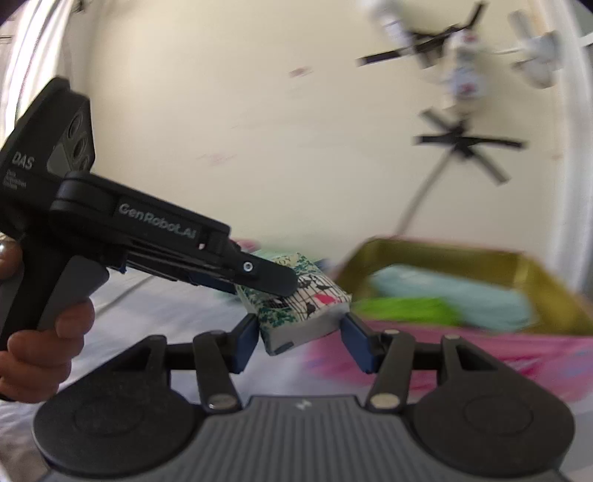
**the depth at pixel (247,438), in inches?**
About 1.8 in.

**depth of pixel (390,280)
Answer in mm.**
About 349 mm.

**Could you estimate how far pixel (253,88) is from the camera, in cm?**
About 48.9 cm.

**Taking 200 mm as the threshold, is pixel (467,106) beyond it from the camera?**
Yes.

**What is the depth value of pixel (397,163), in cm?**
About 46.9 cm.

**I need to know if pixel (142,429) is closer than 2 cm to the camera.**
No.

